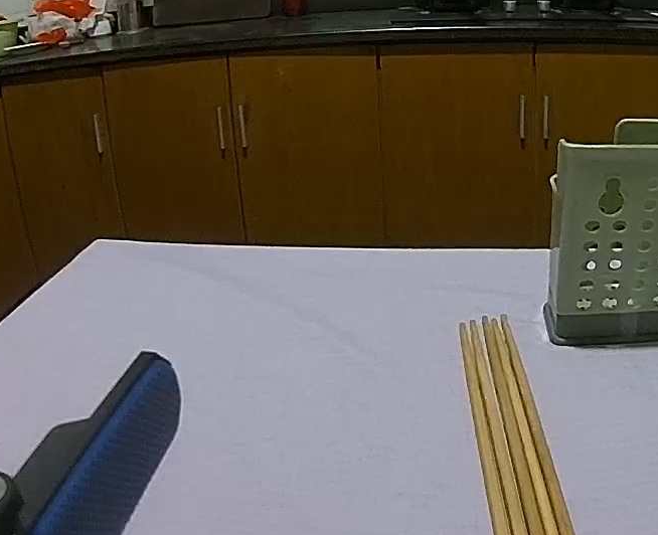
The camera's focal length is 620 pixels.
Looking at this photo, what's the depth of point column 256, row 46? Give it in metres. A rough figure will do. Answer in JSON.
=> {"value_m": 1.49}
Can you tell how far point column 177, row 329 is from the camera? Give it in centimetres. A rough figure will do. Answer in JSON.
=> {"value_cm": 48}
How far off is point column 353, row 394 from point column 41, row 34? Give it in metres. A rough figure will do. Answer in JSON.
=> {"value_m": 2.08}
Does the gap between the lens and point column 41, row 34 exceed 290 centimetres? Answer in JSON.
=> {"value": false}
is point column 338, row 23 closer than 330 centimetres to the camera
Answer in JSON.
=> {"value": true}
